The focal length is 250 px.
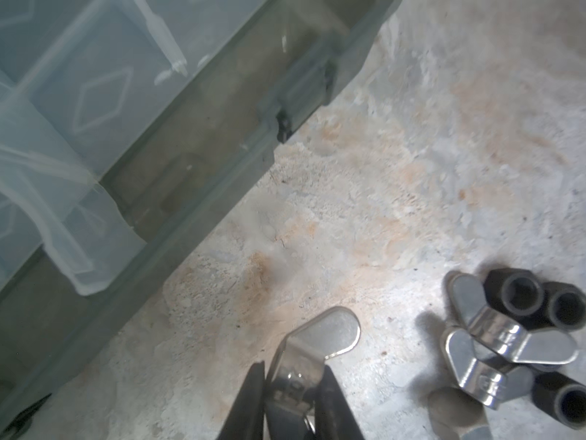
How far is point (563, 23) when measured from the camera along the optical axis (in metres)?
0.146

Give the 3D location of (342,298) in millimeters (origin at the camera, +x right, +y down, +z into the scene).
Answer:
(27, 41, 135)

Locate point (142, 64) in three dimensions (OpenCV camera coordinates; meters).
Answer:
(-0.084, -0.080, 0.139)

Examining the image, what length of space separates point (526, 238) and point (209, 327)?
181 mm

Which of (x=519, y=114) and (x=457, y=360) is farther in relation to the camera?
(x=519, y=114)

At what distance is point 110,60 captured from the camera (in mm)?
139

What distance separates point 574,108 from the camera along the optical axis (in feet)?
0.469

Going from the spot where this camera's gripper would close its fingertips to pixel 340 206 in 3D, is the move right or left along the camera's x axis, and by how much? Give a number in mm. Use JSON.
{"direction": "right", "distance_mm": 29}

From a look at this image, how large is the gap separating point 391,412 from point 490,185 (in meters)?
0.129

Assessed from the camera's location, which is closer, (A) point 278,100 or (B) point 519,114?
(A) point 278,100

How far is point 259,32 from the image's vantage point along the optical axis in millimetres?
143

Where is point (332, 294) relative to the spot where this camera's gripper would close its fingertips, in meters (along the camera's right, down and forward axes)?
(0.025, -0.017, 0.044)

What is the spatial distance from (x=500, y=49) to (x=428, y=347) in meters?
0.159

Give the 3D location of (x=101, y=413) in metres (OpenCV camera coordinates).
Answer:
(-0.109, 0.103, 0.129)

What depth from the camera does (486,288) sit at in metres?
0.132

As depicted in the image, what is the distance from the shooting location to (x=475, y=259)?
0.137m

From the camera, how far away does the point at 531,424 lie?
0.131 meters

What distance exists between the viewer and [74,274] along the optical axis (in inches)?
3.09

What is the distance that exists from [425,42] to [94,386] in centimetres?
26.0

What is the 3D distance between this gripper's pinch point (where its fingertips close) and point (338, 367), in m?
0.054

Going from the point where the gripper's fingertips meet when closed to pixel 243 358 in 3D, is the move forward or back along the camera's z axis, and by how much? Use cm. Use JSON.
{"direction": "forward", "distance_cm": 4.1}

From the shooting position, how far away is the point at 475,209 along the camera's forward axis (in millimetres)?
139

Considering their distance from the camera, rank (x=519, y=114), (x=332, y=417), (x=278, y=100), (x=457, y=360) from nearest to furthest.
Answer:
(x=332, y=417), (x=278, y=100), (x=457, y=360), (x=519, y=114)

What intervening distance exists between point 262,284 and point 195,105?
0.332 ft

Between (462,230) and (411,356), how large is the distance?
0.231 ft

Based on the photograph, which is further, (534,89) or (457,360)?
(534,89)

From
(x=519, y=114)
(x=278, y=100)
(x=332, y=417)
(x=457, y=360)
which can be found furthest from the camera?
(x=519, y=114)
